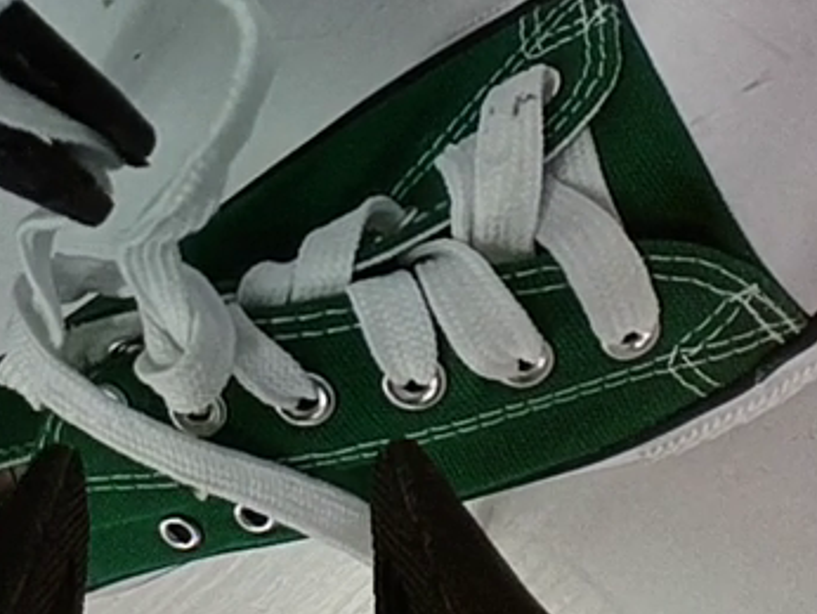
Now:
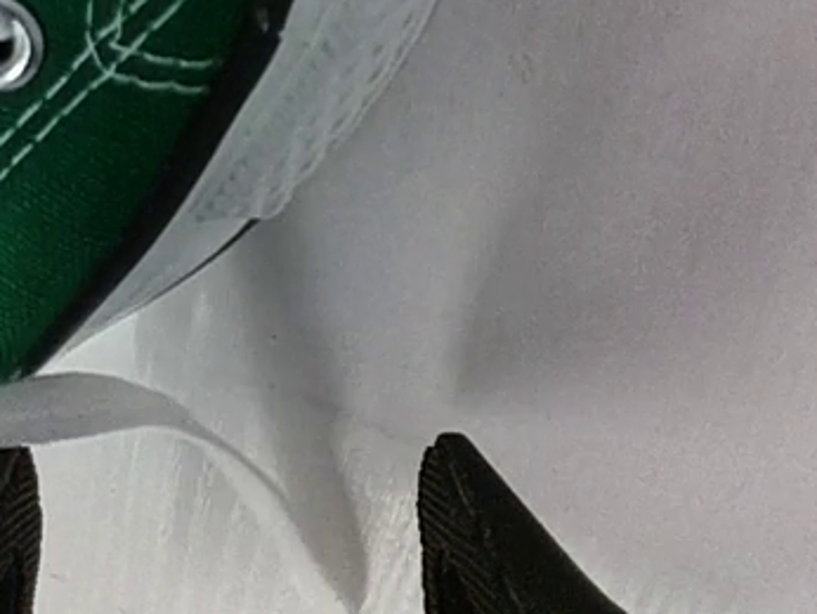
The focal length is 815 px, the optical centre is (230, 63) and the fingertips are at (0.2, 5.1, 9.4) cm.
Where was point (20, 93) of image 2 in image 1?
[621, 362]
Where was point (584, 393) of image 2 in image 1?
out of view
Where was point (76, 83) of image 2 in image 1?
[651, 368]
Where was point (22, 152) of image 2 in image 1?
[593, 390]
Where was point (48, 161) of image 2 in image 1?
[601, 400]
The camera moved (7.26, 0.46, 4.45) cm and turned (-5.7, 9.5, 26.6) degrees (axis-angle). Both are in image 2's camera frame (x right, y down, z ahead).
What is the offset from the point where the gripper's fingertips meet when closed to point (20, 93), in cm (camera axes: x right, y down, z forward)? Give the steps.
Match in image 1: (621, 362)
Lens distortion: too large to triangulate
Estimated depth ≈ 7.5 cm
Right of the camera = (x − centre x) × depth ÷ focal length = (20 − 230) × 7.5 ÷ 815 = -1.9 cm
Down from the camera = (y − centre y) × depth ÷ focal length = (93 − 63) × 7.5 ÷ 815 = 0.3 cm
From the fingertips = (right, down, depth) − fingertips = (-1.9, 0.3, 7.5) − (0.2, 5.1, 9.4) = (-2.1, -4.8, -1.9) cm
Would the fingertips close on that exact spot? no
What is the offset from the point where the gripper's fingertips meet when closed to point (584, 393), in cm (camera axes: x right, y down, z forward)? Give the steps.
Match in image 1: out of view, so can't triangulate
Estimated depth ≈ 9.4 cm
Right of the camera ≈ 4.7 cm
Down from the camera ≈ 4.3 cm
From the fingertips = (right, down, depth) − fingertips = (4.7, 4.3, 9.4) − (0.2, 5.1, 9.4) = (4.5, -0.8, 0.0) cm
Would the fingertips close on that exact spot? maybe
